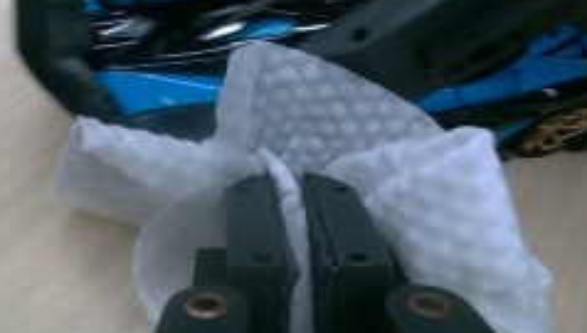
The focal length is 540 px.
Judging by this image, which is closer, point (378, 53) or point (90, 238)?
point (378, 53)

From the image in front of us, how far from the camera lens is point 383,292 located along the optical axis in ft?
0.223

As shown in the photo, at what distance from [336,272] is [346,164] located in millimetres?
32

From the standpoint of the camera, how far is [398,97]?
0.094 m

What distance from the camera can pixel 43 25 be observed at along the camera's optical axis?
0.326ft

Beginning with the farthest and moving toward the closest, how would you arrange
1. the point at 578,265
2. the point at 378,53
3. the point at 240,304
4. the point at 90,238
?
the point at 578,265 > the point at 90,238 > the point at 378,53 > the point at 240,304

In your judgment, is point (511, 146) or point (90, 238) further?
point (511, 146)

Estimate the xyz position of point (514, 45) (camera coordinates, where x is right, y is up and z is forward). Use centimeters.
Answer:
(3.6, 2.0, 9.4)

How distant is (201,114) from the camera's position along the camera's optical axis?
94 millimetres

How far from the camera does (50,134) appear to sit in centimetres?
12.2

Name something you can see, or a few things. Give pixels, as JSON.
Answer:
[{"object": "white wipe", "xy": [405, 176]}]

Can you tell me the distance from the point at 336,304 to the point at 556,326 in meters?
0.076

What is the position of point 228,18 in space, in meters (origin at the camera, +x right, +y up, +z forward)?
(-0.014, 0.031, 0.114)

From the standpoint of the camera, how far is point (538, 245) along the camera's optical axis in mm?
133

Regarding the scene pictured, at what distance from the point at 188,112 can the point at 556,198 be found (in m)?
0.099

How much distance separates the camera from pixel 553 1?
0.089m

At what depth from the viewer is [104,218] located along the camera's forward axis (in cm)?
11.2
